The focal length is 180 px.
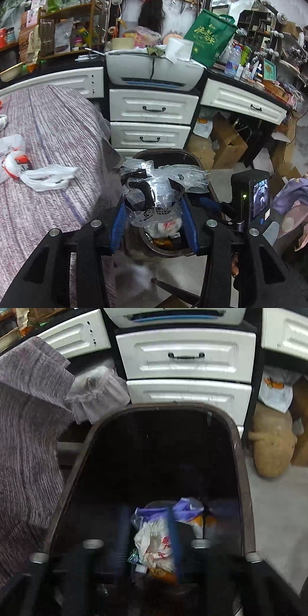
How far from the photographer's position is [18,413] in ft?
0.57

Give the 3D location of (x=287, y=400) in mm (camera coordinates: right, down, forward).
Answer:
(592, -273, 603)

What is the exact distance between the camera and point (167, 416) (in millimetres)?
286

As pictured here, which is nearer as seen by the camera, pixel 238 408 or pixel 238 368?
pixel 238 368

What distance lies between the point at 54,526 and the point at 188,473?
0.906ft

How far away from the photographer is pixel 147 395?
62.2 cm

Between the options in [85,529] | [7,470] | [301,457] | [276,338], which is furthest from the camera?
[301,457]

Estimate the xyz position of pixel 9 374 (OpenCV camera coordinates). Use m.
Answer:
(-0.171, -0.107, 0.144)

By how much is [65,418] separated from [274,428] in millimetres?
745

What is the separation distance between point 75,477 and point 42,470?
0.171 feet

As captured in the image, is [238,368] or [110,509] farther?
[238,368]

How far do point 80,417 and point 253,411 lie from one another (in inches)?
27.38

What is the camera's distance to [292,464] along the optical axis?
746 millimetres

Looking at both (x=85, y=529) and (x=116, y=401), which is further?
(x=116, y=401)

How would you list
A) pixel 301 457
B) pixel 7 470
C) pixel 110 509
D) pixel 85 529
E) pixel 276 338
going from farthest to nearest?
pixel 301 457, pixel 276 338, pixel 110 509, pixel 85 529, pixel 7 470

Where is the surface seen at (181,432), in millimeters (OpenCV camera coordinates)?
(47, -50, 303)

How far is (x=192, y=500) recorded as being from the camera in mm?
412

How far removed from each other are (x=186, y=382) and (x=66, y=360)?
37.7 cm

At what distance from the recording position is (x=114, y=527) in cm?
31.0

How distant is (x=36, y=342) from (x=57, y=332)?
0.36m

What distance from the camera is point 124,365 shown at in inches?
21.84

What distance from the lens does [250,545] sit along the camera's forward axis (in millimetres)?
132

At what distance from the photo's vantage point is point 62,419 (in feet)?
0.79
